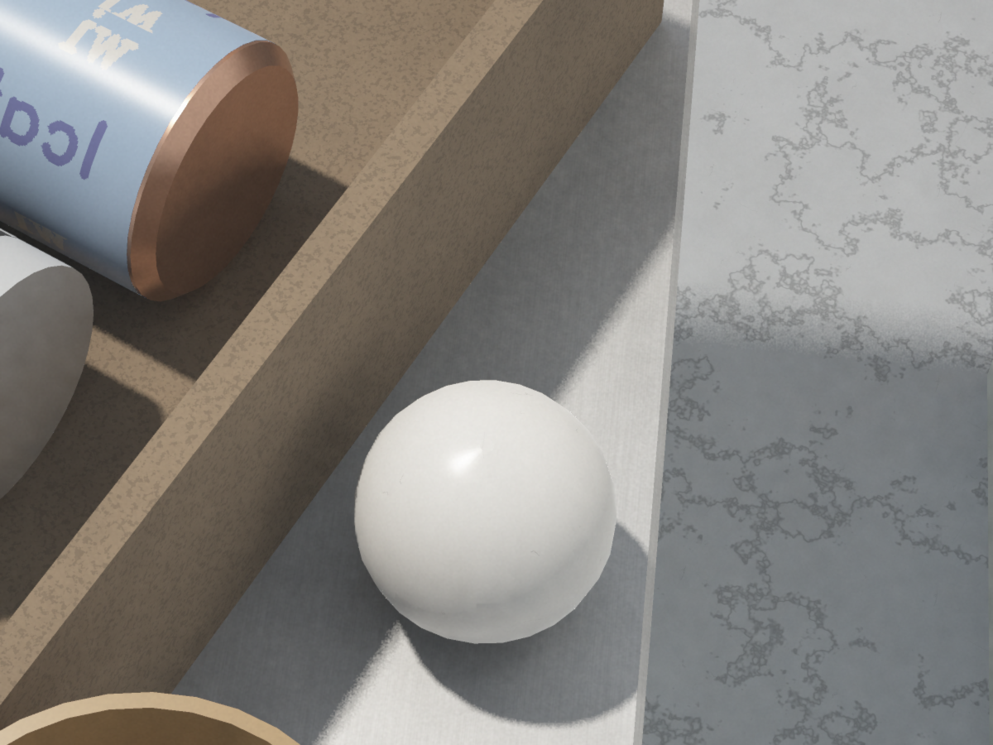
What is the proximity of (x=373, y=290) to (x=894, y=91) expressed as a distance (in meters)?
1.23

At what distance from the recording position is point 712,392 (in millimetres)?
1558

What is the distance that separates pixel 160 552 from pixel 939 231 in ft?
4.01

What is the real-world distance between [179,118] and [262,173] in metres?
0.05

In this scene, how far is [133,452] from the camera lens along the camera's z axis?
1.795ft

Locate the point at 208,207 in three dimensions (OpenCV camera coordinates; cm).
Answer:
(-6.6, -3.8, 54.4)

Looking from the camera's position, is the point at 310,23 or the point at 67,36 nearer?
the point at 67,36

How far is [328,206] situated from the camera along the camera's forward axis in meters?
0.58

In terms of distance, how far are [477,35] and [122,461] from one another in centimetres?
12.8

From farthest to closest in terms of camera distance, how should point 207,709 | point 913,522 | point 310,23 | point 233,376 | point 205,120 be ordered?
1. point 913,522
2. point 310,23
3. point 205,120
4. point 233,376
5. point 207,709

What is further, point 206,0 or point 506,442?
point 206,0

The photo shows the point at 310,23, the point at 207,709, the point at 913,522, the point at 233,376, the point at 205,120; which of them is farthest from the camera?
the point at 913,522

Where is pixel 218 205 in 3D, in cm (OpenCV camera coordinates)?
(-6.5, -3.9, 54.9)

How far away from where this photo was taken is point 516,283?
0.58 m

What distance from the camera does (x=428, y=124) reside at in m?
0.51

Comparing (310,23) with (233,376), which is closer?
(233,376)

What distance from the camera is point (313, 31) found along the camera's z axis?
0.61 meters

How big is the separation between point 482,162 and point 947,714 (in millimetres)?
974

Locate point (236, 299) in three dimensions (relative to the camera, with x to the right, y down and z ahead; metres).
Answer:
(-0.063, -0.018, 0.570)

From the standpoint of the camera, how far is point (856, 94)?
66.59 inches

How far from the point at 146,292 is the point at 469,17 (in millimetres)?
128

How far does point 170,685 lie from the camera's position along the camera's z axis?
20.31 inches

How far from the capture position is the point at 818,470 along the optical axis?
1528mm
